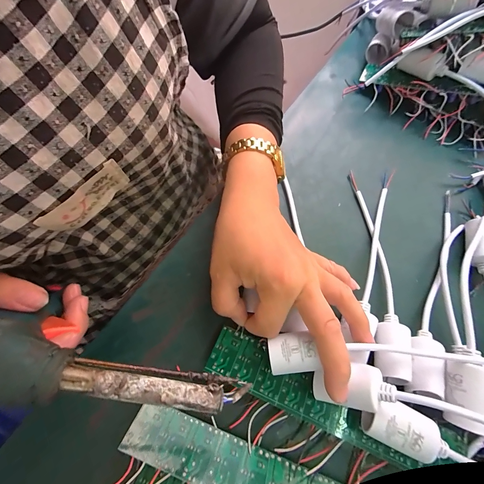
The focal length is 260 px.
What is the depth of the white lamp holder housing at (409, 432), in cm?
18.4
